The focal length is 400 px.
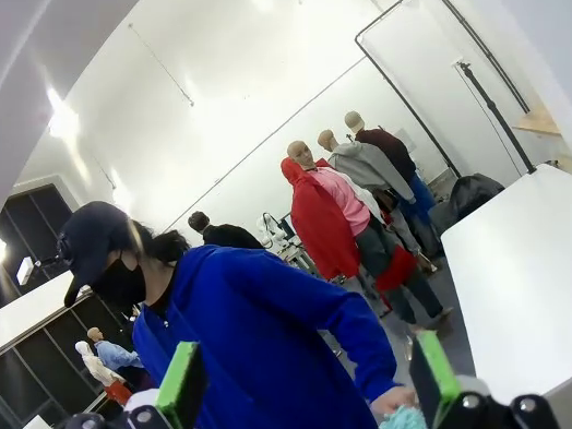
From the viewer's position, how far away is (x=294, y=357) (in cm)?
77.2

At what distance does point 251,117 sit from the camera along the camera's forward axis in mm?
5164

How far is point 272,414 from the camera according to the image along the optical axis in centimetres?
73.1

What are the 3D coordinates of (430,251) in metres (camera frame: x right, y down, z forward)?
(1.367, 0.344, 3.521)

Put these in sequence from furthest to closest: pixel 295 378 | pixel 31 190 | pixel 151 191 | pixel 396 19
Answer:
pixel 31 190, pixel 151 191, pixel 396 19, pixel 295 378

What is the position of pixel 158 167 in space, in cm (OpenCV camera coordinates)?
(-189.4, -70.8, 561.2)

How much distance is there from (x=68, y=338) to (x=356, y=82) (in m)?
6.699

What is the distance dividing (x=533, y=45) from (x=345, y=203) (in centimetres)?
158.6

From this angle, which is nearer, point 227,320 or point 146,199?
point 227,320

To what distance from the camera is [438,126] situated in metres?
3.468

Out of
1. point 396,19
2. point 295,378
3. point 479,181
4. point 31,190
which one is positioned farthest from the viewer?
point 31,190

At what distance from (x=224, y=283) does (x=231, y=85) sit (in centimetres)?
472.8

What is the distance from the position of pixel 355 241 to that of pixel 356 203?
0.805ft

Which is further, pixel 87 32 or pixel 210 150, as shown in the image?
pixel 210 150

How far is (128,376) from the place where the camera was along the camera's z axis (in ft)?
16.421

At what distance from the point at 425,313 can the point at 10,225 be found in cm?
687.4

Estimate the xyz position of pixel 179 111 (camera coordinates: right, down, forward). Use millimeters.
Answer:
(-1511, -1464, 5311)

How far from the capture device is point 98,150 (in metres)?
5.720

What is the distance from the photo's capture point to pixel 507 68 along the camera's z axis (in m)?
3.141

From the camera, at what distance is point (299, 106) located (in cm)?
500.7

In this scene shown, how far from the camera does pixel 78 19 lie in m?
1.421

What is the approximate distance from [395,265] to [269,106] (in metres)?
3.301

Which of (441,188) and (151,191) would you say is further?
(151,191)
